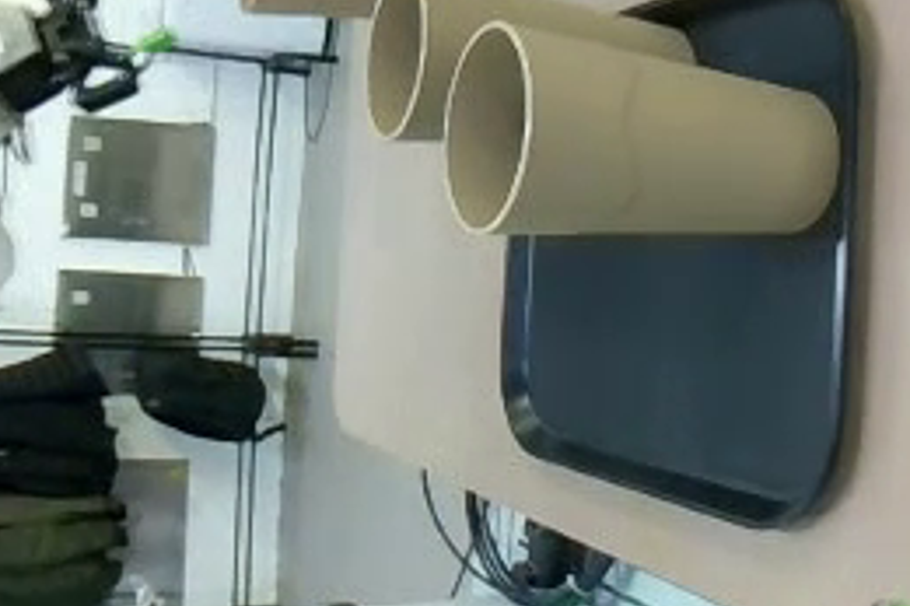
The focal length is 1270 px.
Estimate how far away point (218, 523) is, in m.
4.464
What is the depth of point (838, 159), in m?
0.541
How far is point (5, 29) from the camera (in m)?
1.019
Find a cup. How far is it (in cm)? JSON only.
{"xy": [575, 141], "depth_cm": 47.8}
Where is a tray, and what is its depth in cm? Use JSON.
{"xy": [677, 369], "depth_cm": 65.7}
